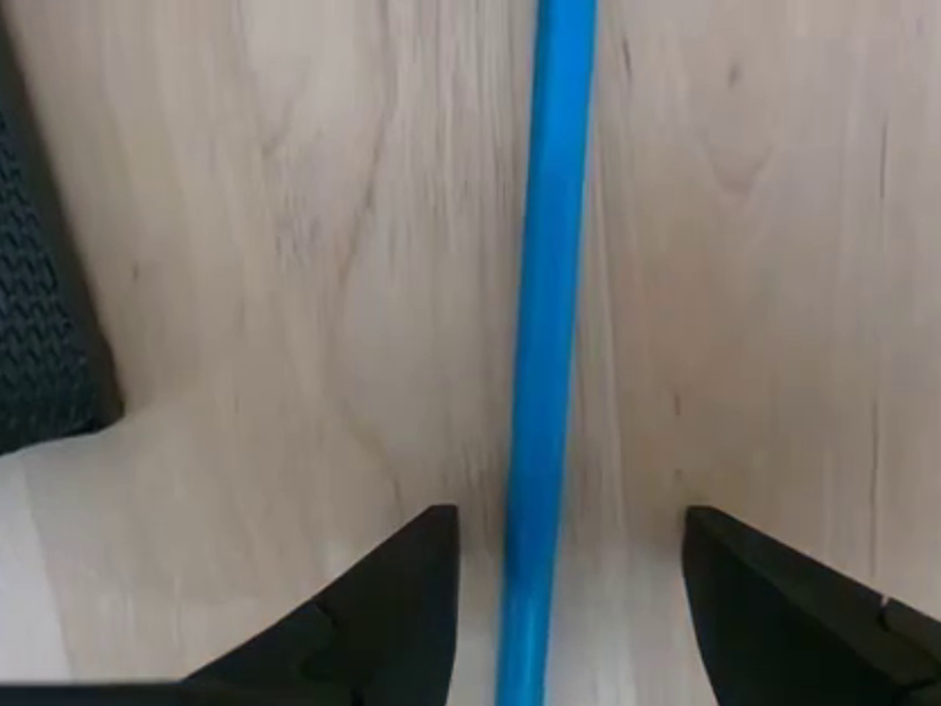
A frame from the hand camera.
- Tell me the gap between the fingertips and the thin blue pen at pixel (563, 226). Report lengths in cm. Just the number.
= 4.5
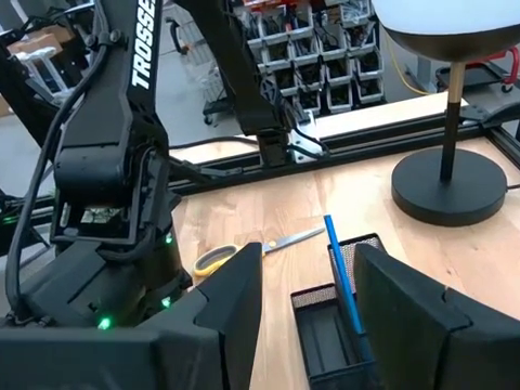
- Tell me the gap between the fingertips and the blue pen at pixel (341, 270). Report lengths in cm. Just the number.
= 25.0
